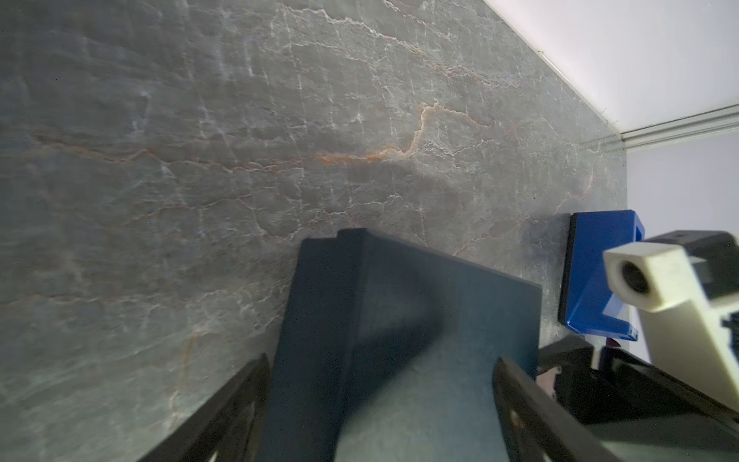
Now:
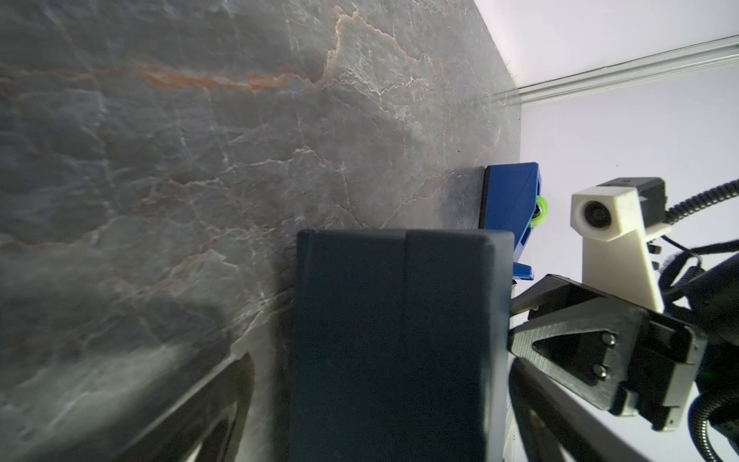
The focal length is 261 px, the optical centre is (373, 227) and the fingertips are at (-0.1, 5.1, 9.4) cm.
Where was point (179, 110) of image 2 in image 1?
[332, 174]
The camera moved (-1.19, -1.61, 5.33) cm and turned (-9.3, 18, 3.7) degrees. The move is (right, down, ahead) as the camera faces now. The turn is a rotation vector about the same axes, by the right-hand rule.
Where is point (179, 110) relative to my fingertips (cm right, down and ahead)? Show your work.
Same point in image 1: (332, 174)
Lens distortion: small
With the camera's turn undone = (332, 174) rotated by (9.3, -18, -3.7) degrees = (230, 125)
Parallax in x = 230 - 179 = 51 px
Pixels from centre = 230 - 373 = -143 px
Depth = (focal length · move right - pixels from centre · move ahead) / parallax = (261 · (-1.19) - (-143) · 5.33) / 51 = (-310.59 - (-762.19)) / 51 = 451.6 / 51 = 8.9 cm
Right of the camera ≈ -6.6 cm
Down from the camera ≈ -3.7 cm
Offset = (right, down, depth) - fingertips = (-6.6, -3.7, 8.9) - (-0.1, 5.1, 9.4) = (-6.5, -8.8, -0.5) cm
Between the fingers? no
